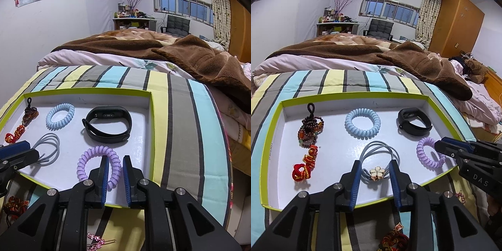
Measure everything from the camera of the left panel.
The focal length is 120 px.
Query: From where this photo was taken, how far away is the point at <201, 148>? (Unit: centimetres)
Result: 14.3 centimetres
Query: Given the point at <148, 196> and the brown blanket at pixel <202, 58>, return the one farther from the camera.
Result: The brown blanket at pixel <202, 58>
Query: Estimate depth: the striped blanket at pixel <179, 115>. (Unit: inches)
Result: 7.2 inches
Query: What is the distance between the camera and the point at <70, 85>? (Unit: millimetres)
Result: 244 millimetres
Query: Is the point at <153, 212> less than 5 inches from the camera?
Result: Yes
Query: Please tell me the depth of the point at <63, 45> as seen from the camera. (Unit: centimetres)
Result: 52.7 centimetres
